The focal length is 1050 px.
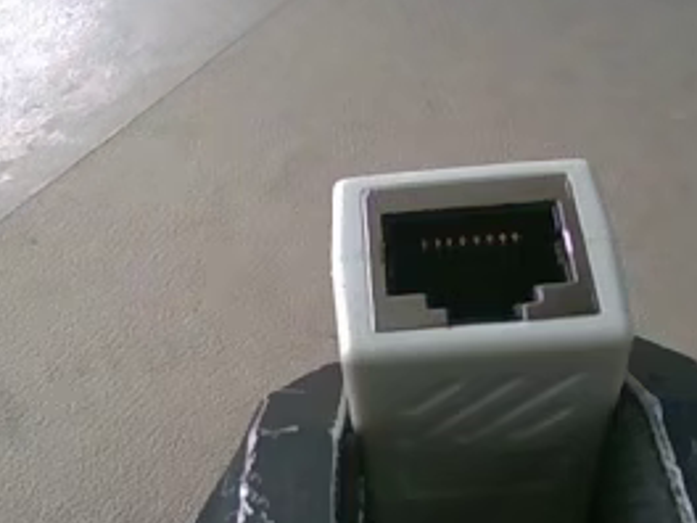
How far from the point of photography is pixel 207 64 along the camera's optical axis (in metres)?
0.145

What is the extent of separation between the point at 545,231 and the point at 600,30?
2.77 inches

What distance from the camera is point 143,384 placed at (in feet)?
0.355

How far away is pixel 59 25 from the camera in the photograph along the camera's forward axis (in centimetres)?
15.3

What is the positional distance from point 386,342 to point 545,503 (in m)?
0.023

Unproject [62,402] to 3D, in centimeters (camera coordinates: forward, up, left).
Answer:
(10.7, -1.5, 2.9)

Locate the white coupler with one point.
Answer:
[479, 318]

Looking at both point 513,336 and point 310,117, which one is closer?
point 513,336

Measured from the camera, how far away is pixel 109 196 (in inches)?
5.05

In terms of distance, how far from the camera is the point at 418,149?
0.131 metres

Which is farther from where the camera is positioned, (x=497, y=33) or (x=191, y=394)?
(x=497, y=33)

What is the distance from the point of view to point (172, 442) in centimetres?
10.3

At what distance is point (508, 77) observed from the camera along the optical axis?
14.0 cm

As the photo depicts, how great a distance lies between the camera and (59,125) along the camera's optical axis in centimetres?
13.8

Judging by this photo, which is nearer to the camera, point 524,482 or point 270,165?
point 524,482

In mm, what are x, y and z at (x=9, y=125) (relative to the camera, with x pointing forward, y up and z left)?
(138, 18, 44)

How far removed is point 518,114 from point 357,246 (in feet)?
0.201

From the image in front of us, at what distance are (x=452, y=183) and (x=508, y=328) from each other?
0.052ft
